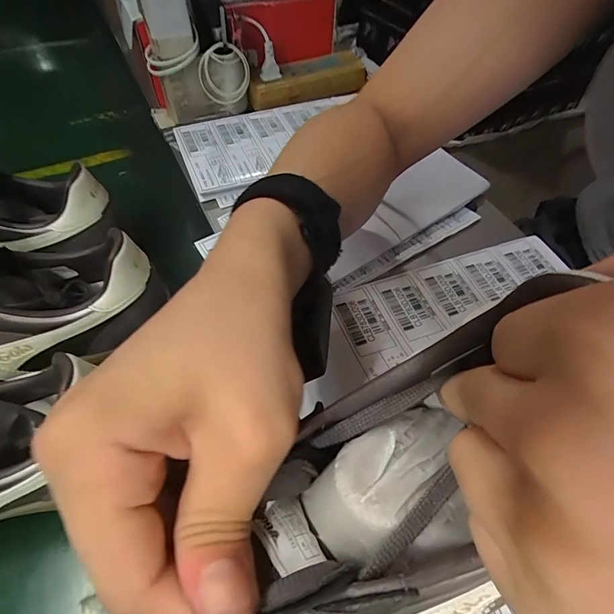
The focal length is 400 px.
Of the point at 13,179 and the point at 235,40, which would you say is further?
the point at 235,40

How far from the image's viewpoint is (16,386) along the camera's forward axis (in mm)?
241

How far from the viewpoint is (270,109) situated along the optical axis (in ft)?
1.550

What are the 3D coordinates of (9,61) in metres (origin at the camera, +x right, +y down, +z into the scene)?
(-0.515, -0.425, 0.691)

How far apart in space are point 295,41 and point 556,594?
0.568 meters

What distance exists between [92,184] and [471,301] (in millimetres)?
319

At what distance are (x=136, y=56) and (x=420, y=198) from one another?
357 mm

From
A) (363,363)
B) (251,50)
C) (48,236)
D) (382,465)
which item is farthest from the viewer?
(251,50)

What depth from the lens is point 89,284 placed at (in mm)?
327

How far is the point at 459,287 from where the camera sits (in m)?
0.326

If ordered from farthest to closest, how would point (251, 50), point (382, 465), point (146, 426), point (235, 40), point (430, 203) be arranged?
point (251, 50)
point (235, 40)
point (430, 203)
point (382, 465)
point (146, 426)

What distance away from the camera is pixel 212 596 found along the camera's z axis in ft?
0.319

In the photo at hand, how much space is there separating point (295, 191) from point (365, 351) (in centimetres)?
13.9

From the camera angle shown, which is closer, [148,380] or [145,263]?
[148,380]

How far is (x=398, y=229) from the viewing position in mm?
379

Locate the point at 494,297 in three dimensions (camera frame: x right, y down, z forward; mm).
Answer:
(151, -7, 320)

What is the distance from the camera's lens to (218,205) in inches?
15.98

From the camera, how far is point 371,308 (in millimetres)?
311

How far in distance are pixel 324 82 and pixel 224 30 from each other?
14.5cm

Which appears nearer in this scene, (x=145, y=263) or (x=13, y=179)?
(x=145, y=263)

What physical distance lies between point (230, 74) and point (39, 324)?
33.4cm

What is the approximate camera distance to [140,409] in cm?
10.3

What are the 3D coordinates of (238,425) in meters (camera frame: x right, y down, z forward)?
(-0.018, 0.031, 0.105)
